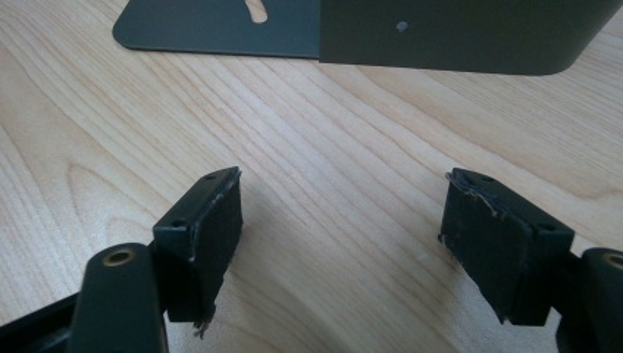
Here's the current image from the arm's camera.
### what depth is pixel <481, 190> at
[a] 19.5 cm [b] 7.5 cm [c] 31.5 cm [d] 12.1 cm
[b]

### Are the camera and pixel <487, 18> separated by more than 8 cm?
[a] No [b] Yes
[b]

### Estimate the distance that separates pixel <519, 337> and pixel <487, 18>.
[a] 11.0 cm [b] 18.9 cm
[a]

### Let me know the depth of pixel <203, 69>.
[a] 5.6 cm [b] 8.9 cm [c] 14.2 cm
[c]

